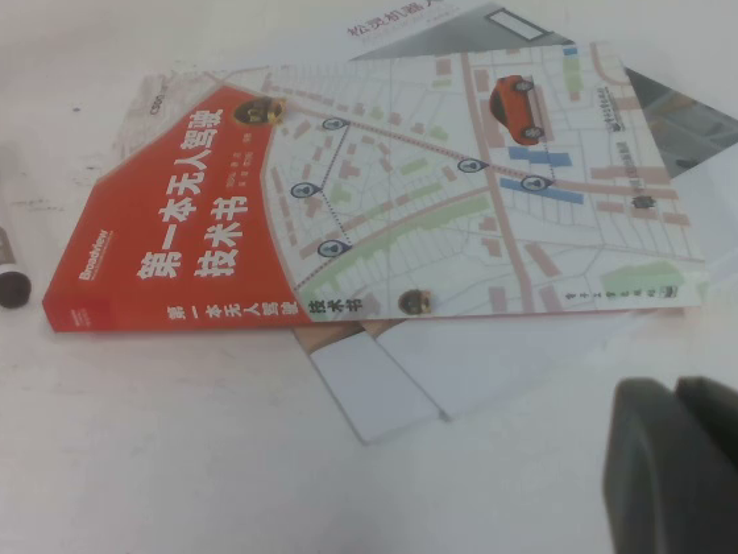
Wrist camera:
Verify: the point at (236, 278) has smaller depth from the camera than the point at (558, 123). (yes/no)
Yes
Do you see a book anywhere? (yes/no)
Yes
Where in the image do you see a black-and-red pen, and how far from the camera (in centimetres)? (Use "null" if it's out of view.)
null
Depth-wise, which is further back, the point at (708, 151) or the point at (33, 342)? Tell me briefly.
Farther: the point at (708, 151)
